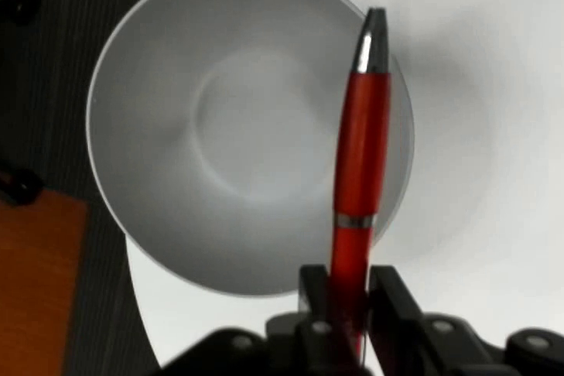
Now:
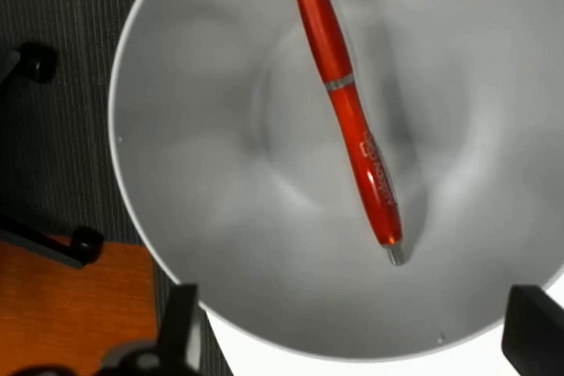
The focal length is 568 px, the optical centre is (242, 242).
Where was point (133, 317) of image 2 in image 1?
[55, 265]
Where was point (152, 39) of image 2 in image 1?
[134, 41]
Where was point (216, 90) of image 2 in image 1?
[172, 85]
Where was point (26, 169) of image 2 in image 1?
out of view
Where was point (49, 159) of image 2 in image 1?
[8, 98]
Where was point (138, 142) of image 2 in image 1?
[107, 107]
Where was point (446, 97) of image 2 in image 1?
[331, 132]
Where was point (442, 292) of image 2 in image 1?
[297, 266]
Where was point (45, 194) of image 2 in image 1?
out of view
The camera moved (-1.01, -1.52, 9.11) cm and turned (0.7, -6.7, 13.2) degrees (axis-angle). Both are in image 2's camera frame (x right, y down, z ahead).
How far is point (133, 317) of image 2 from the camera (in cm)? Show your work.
In image 1: (55, 265)
Lens distortion: small
Corrected for the turn = (55, 265) rotated by (-0.7, 6.7, -13.2) degrees = (136, 305)
Shift in y = 305 - 317 = -12 px
Pixels from centre = 305 - 242 = 63 px
Depth = (focal length * move down - pixels from centre * move ahead) / shift = (568 * (-1.52) - 63 * 9.11) / (-12) = (-863.36 - 573.93) / (-12) = -1437.29 / (-12) = 119.8 cm
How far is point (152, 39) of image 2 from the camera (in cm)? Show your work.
In image 1: (134, 41)
Lens distortion: small
Corrected for the turn = (134, 41) rotated by (-0.7, 6.7, -13.2) degrees = (160, 74)
Shift in y = 74 - 39 = 35 px
Pixels from centre = 74 - 242 = -168 px
Depth = (focal length * move down - pixels from centre * move ahead) / shift = (568 * (-1.52) - (-168) * 9.11) / 35 = (-863.36 - (-1530.48)) / 35 = 667.12 / 35 = 19.1 cm
